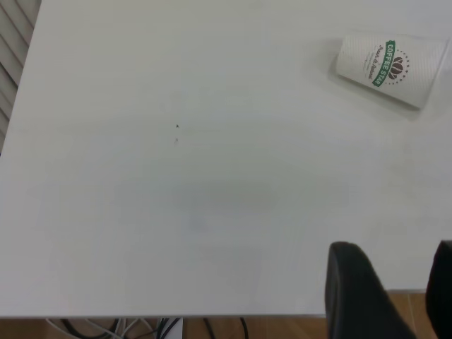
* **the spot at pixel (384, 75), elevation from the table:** 35 mm
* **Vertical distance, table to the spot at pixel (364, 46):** 39 mm
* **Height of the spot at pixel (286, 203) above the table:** 0 mm
